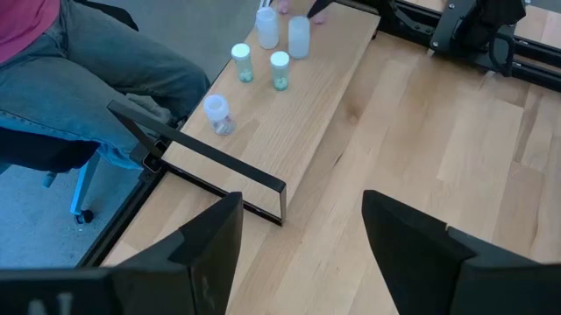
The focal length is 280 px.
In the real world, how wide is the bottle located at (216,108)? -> Around 1.2 in across.
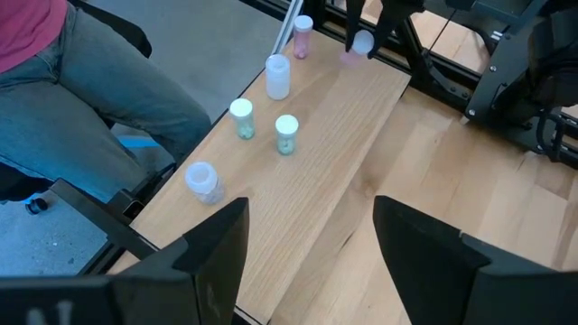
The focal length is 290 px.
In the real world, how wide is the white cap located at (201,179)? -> Around 1.4 in across.
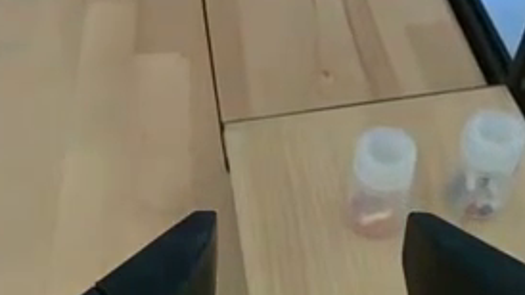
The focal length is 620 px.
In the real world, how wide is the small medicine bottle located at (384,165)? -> Around 1.2 in across.
